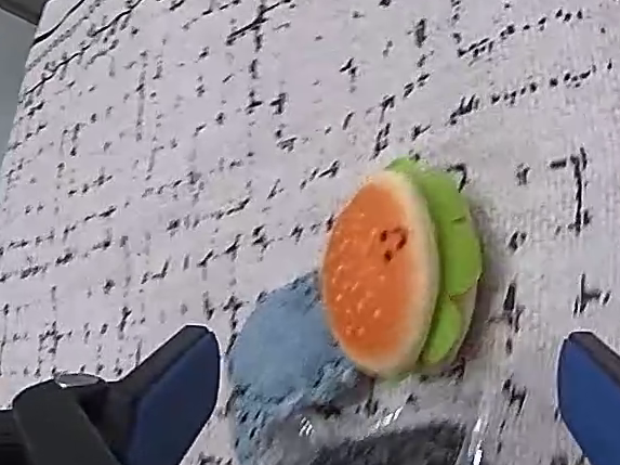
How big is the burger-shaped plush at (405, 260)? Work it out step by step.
Real size: about 5.9 cm
Edge pixels: (368, 373), (436, 170)
Size in pixels = sqrt((436 - 368)^2 + (373 - 170)^2) = 214 px
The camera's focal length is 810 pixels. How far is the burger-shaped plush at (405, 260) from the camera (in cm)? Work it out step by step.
Depth = focal length * real size / size in pixels = 810 * 5.9 / 214 = 22.3 cm
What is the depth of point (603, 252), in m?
0.198
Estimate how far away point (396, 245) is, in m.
0.212
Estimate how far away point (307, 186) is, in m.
0.298
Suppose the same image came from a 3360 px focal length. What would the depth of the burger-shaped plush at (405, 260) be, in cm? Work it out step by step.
Depth = focal length * real size / size in pixels = 3360 * 5.9 / 214 = 92.6 cm
